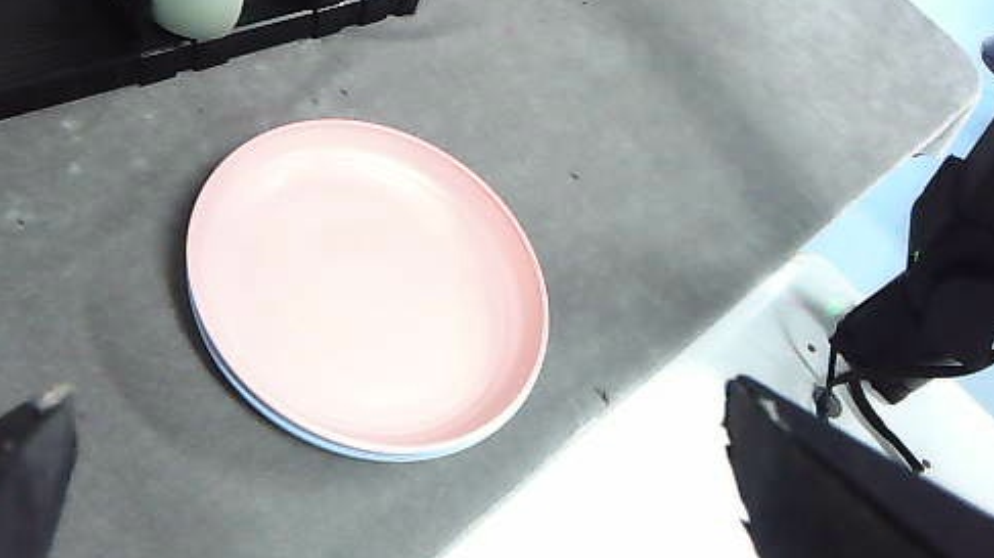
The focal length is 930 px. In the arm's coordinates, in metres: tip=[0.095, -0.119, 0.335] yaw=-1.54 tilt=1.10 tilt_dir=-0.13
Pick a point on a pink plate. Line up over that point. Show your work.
Pink plate: at (367, 283)
Where the gripper would land: below the image
Error right in the image ≈ 0.070 m
Error up in the image ≈ 0.240 m
Image right, in the arm's axes = (cos(yaw), sin(yaw)) = (cos(-1.54), sin(-1.54)) = (0.031, -1.000)
Image up, in the arm's axes = (-sin(yaw), cos(yaw)) = (1.000, 0.031)
Move = error right * image right + error up * image up = 0.070 * (0.031, -1.000) + 0.240 * (1.000, 0.031) = (0.242, -0.063) m
New position = tip + move = (0.095, -0.119) + (0.242, -0.063) = (0.337, -0.182) m
Length of the move = sqrt(0.242^2 + (-0.063)^2) = 0.250 m
Already lined up (within 0.02 m)? 0.250 >= 0.02, so no
